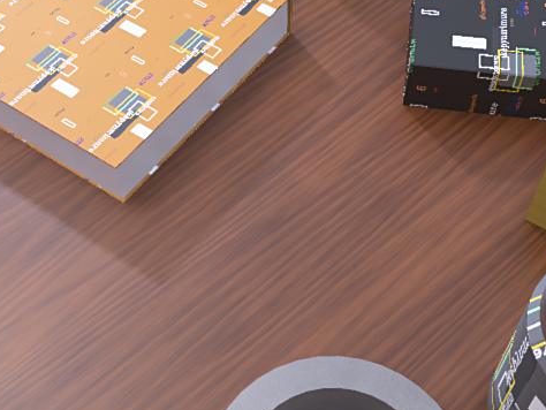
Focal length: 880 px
For my depth test, please say which of the spot at column 294, row 386 and the spot at column 318, row 154 is the farther object.
spot at column 318, row 154

Guess how far the spot at column 479, row 65 is from the lens. [centimetres]
49.5

What's the camera depth reading for the spot at column 265, row 367? [centimetres]
42.4

Say the depth of the spot at column 425, row 44. [centimetres]
50.5

camera to the spot at column 134, row 53 distance pls
[centimetres]
50.5

Give me the direct distance from the spot at column 81, row 134 to the spot at column 265, row 367. [centimetres]
15.9

does the camera sit more than 70 cm from the spot at column 81, row 134
Yes or no?
no

How distant is the spot at column 479, row 65 from the spot at column 318, row 154? [centimetres]
10.3

